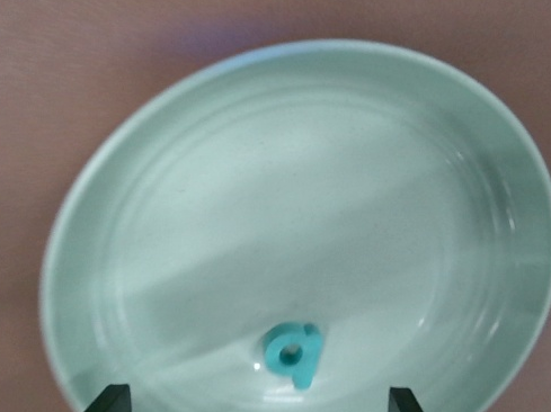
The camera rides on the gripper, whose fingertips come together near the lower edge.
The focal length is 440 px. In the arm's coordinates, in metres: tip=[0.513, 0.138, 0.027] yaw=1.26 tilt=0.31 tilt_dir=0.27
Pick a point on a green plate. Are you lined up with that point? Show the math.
Green plate: pixel (343, 186)
Where the gripper would land: (254, 347)
Offset right in the picture ≈ 0.037 m
Offset up in the picture ≈ 0.071 m
Picture right, in the arm's axes = (cos(yaw), sin(yaw)) = (cos(1.26), sin(1.26)) = (0.306, 0.952)
Picture up, in the arm's axes = (-sin(yaw), cos(yaw)) = (-0.952, 0.306)
Move = offset right × picture right + offset up × picture up = 0.037 × (0.306, 0.952) + 0.071 × (-0.952, 0.306) = (-0.056, 0.057) m
Goal = tip + move = (0.513, 0.138) + (-0.056, 0.057) = (0.457, 0.195) m
Length of the move = √((-0.056)² + 0.057²) = 0.080 m
Lined up (within 0.02 m)? 0.080 ≥ 0.02, so no
